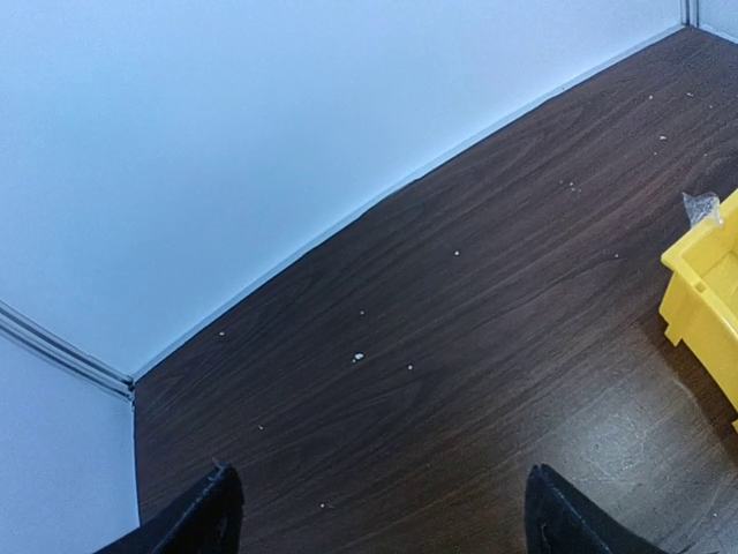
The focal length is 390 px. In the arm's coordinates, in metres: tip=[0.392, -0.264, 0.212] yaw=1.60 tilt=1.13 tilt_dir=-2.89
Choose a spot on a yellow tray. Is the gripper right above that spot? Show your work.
Yellow tray: pixel (698, 308)
Going straight down, the gripper lands at: (498, 518)
Error right in the image: about 0.157 m
Error up in the image: about 0.089 m
Image right, in the arm's axes = (cos(yaw), sin(yaw)) = (cos(1.60), sin(1.60)) = (-0.029, 1.000)
Image up, in the arm's axes = (-sin(yaw), cos(yaw)) = (-1.000, -0.029)
Move = error right * image right + error up * image up = 0.157 * (-0.029, 1.000) + 0.089 * (-1.000, -0.029) = (-0.094, 0.154) m
Goal = tip + move = (0.392, -0.264) + (-0.094, 0.154) = (0.298, -0.110) m
Distance to move = sqrt((-0.094)^2 + 0.154^2) = 0.180 m
Lined up (within 0.02 m)? 0.180 >= 0.02, so no
